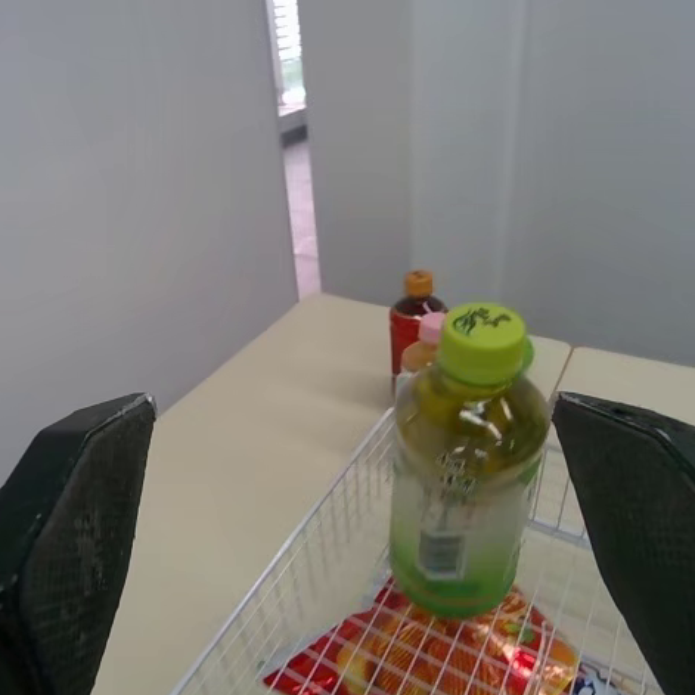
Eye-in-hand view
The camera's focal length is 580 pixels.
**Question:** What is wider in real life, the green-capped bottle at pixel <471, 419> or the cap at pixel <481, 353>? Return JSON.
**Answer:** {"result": "green-capped bottle"}

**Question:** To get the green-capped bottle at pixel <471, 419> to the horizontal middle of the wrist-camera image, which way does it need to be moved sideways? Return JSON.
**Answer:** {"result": "left"}

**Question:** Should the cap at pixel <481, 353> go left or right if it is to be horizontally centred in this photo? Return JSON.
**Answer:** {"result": "left"}

